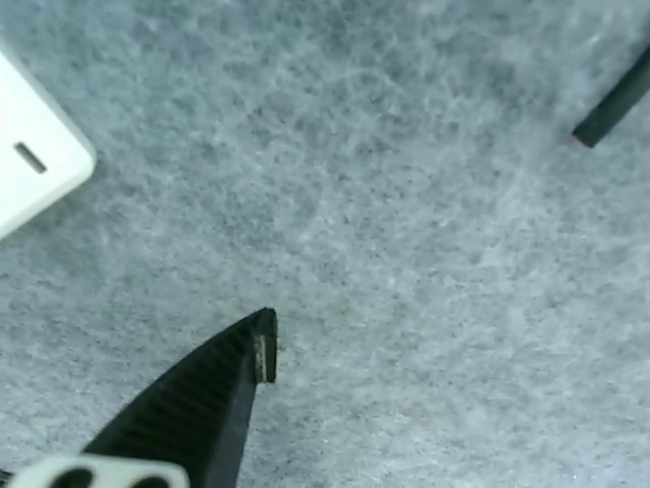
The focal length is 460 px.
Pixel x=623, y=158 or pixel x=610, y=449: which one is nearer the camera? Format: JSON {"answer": "pixel x=623, y=158"}
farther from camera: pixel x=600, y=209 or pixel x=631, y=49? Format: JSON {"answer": "pixel x=600, y=209"}
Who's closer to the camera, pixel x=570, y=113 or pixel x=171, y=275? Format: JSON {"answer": "pixel x=570, y=113"}
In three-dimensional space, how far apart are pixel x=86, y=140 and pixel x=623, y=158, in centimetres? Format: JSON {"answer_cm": 13.3}
